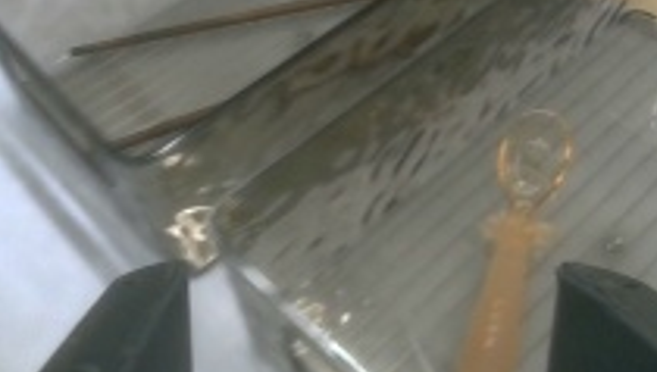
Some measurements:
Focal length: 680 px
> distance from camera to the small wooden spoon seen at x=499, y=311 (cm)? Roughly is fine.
25cm
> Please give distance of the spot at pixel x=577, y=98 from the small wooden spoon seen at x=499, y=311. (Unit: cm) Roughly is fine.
12cm
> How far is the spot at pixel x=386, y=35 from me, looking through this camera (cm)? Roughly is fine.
26cm
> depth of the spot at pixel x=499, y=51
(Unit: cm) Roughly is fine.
28cm
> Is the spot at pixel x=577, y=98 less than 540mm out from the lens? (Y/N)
Y
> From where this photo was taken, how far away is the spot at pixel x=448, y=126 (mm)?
279mm
